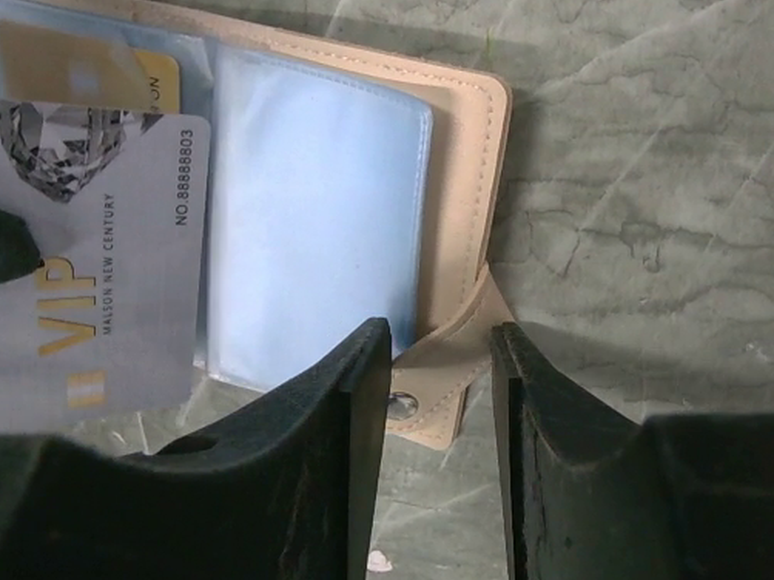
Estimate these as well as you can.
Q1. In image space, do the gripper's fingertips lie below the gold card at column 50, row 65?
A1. yes

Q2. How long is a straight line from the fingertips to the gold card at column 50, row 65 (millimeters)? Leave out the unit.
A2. 124

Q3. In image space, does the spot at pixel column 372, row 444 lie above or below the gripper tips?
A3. below

